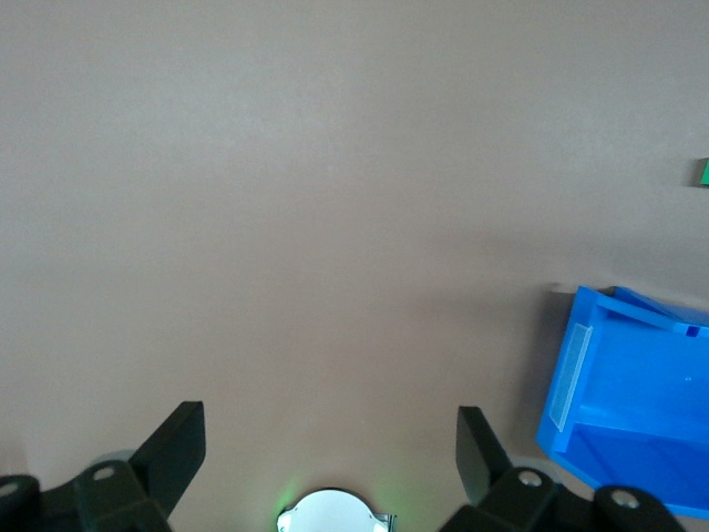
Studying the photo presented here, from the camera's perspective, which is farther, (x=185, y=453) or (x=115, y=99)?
(x=115, y=99)

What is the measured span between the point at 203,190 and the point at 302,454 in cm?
44.1

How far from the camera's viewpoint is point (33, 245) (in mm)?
646

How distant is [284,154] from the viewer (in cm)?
58.5

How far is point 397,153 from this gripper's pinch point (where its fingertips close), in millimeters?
468

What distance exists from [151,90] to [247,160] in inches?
6.28

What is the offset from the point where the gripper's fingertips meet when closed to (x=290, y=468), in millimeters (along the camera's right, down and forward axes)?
(-100, 261, 536)

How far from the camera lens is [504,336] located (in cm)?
62.0

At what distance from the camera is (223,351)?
2.173 ft

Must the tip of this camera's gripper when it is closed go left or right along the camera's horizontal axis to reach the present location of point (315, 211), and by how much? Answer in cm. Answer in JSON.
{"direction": "left", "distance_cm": 4.9}

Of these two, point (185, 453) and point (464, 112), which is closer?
point (185, 453)

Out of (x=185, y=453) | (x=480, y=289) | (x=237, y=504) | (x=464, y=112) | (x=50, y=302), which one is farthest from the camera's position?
(x=237, y=504)

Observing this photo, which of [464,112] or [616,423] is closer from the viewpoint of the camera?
[464,112]

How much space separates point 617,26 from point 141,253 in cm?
70.5

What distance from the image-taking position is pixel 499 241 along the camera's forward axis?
589 mm

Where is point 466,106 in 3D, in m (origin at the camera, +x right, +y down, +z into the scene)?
(0.141, -0.212, 0.553)

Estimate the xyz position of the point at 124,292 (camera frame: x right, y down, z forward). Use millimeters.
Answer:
(-356, 32, 652)

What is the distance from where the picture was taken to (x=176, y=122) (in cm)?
58.7

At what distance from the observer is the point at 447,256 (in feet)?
1.968

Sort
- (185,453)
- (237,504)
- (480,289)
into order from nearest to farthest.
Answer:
1. (185,453)
2. (480,289)
3. (237,504)

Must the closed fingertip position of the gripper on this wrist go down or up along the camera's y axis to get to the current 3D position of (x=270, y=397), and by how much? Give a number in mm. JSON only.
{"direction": "down", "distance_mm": 136}

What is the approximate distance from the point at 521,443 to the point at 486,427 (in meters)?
0.603

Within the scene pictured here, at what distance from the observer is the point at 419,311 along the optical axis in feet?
2.040

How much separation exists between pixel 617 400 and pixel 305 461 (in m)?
0.487

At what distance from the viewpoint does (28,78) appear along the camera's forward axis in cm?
58.9

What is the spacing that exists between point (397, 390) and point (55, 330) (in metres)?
0.546

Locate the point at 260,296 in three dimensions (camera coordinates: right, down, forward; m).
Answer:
(-0.144, 0.038, 0.636)
